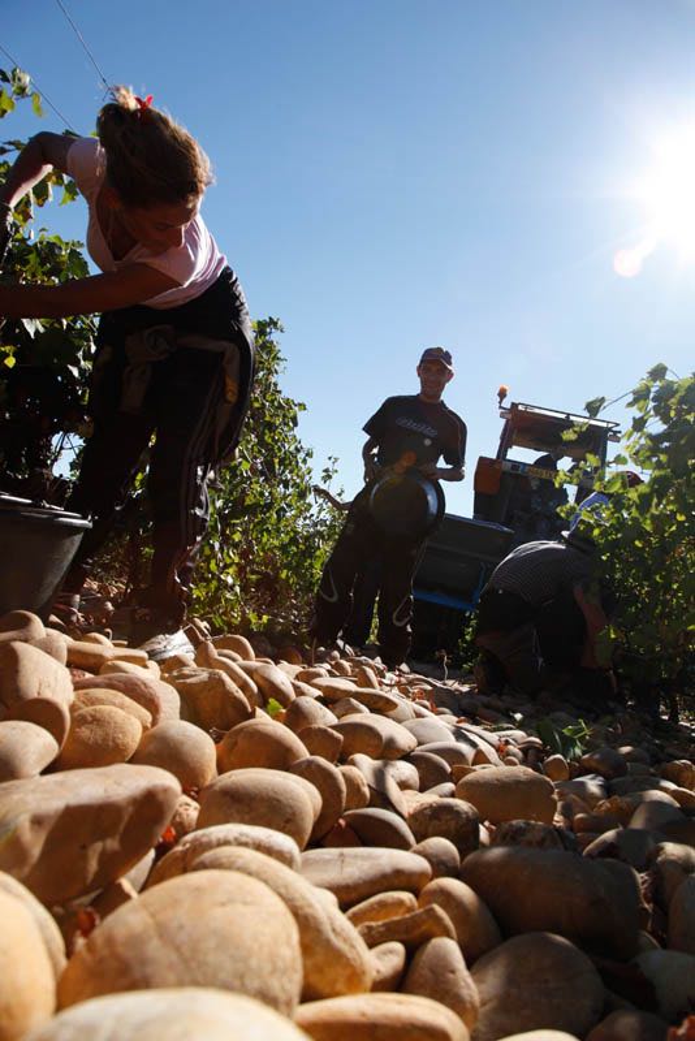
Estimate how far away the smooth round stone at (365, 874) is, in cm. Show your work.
Endpoints: (301, 874), (431, 871)
True size ~ 21.3 cm
Size in pixels = sqrt((431 - 301)**2 + (874 - 871)**2) = 130 px
Focal length ~ 800 px
Distance = focal length * true size / size in pixels = 800 * 21.3 / 130 = 131.1 cm
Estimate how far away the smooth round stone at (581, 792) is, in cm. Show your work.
Endpoints: (557, 791), (606, 791)
True size ~ 14.9 cm
Size in pixels = 606 - 557 = 49 px
Distance = focal length * true size / size in pixels = 800 * 14.9 / 49 = 243.3 cm
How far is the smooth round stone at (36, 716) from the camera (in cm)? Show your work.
Endpoints: (4, 709), (65, 742)
True size ~ 11.9 cm
Size in pixels = sqrt((65 - 4)**2 + (742 - 709)**2) = 69 px
Distance = focal length * true size / size in pixels = 800 * 11.9 / 69 = 138.0 cm
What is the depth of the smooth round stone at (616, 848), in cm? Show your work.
Endpoints: (587, 846), (651, 864)
True size ~ 14.7 cm
Size in pixels = sqrt((651 - 587)**2 + (864 - 846)**2) = 66 px
Distance = focal length * true size / size in pixels = 800 * 14.7 / 66 = 178.2 cm
